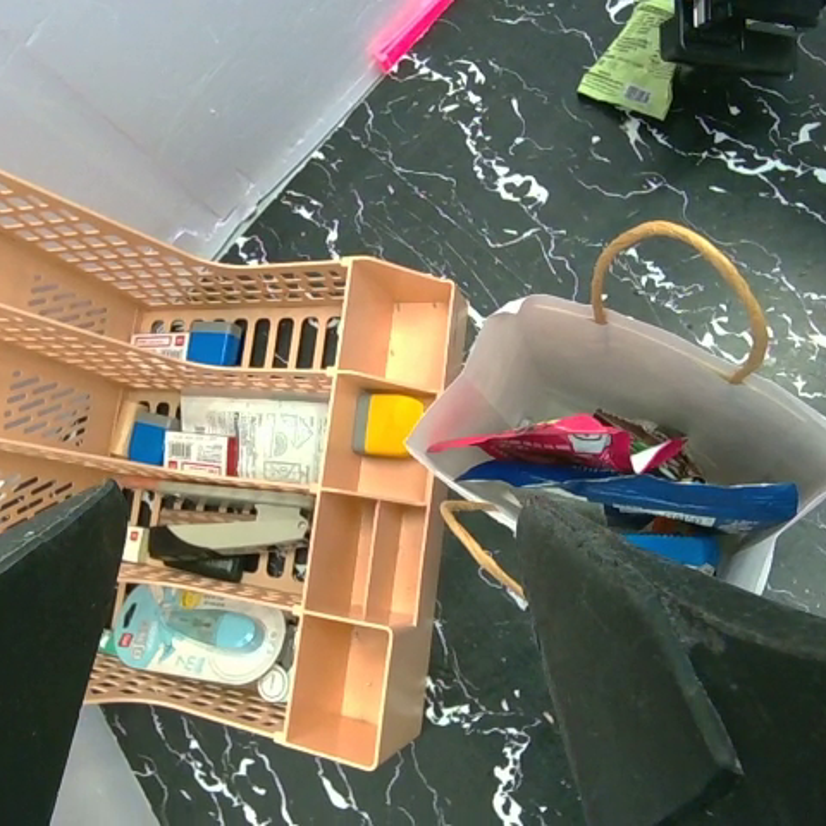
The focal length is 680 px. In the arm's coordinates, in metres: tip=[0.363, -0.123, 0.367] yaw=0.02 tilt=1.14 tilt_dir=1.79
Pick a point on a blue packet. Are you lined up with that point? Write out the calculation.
Blue packet: pixel (733, 508)
Going straight down, the gripper lands at: (530, 554)
Error right in the picture ≈ 0.101 m
Error up in the picture ≈ 0.010 m
Picture right, in the arm's axes = (cos(yaw), sin(yaw)) = (cos(0.02), sin(0.02)) = (1.000, 0.020)
Picture up, in the arm's axes = (-sin(yaw), cos(yaw)) = (-0.020, 1.000)
Move = error right × picture right + error up × picture up = 0.101 × (1.000, 0.020) + 0.010 × (-0.020, 1.000) = (0.101, 0.012) m
Goal = tip + move = (0.363, -0.123) + (0.101, 0.012) = (0.464, -0.111) m
Distance to move = √(0.101² + 0.012²) = 0.102 m
Lined up (within 0.02 m)? 0.102 ≥ 0.02, so no
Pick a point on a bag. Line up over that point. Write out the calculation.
Bag: pixel (549, 357)
Going straight down, the gripper lands at: (530, 554)
Error right in the picture ≈ 0.035 m
Error up in the picture ≈ 0.092 m
Picture right, in the arm's axes = (cos(yaw), sin(yaw)) = (cos(0.02), sin(0.02)) = (1.000, 0.020)
Picture up, in the arm's axes = (-sin(yaw), cos(yaw)) = (-0.020, 1.000)
Move = error right × picture right + error up × picture up = 0.035 × (1.000, 0.020) + 0.092 × (-0.020, 1.000) = (0.033, 0.093) m
Goal = tip + move = (0.363, -0.123) + (0.033, 0.093) = (0.396, -0.030) m
Distance to move = √(0.033² + 0.093²) = 0.099 m
Already lined up (within 0.02 m)? 0.099 ≥ 0.02, so no
